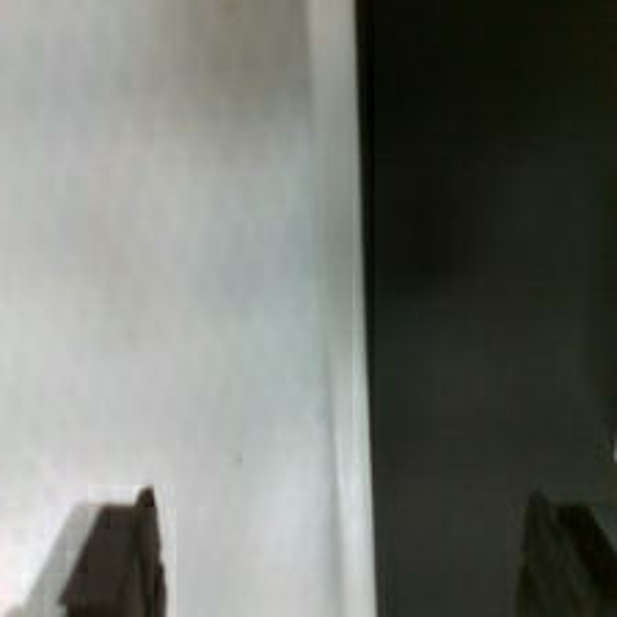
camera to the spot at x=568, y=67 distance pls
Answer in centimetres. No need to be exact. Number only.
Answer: 10
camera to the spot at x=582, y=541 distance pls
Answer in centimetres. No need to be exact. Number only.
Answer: 10
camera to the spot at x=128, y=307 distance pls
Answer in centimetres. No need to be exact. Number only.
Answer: 11
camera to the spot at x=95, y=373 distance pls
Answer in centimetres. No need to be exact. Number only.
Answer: 11
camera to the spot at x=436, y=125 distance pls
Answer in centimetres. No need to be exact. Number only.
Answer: 10
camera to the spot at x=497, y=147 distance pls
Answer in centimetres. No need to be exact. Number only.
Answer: 11
